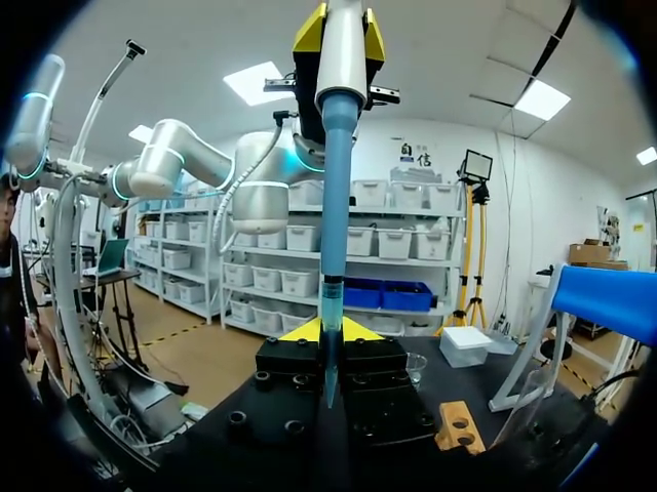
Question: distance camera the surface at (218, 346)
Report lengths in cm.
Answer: 165.7 cm

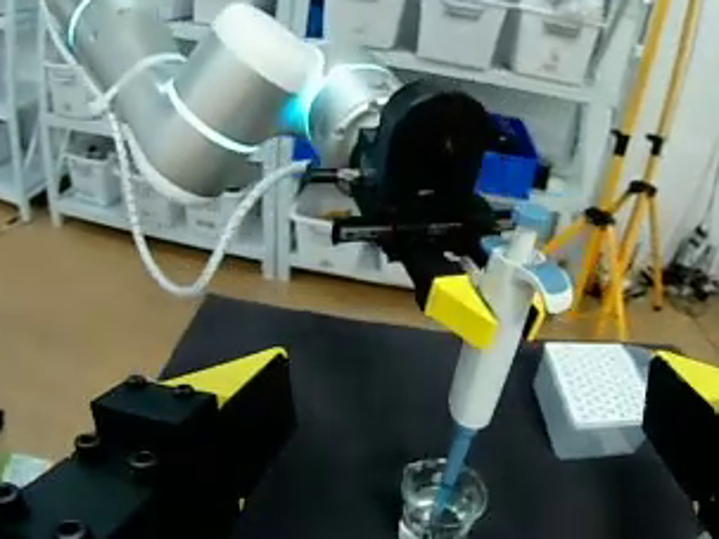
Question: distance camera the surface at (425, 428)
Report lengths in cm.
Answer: 52.1 cm

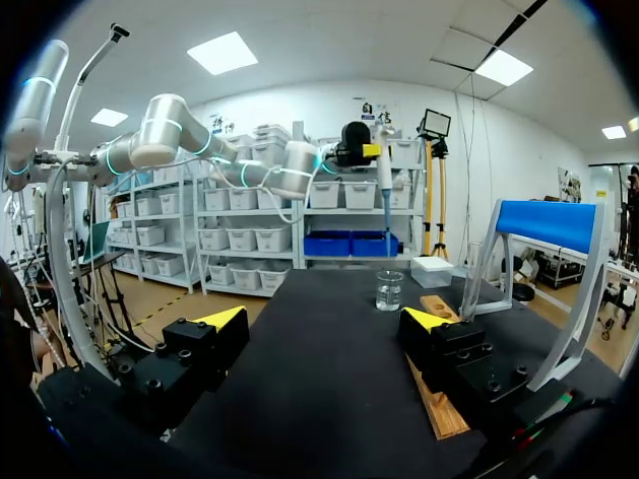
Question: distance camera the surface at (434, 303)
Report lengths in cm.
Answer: 31.3 cm

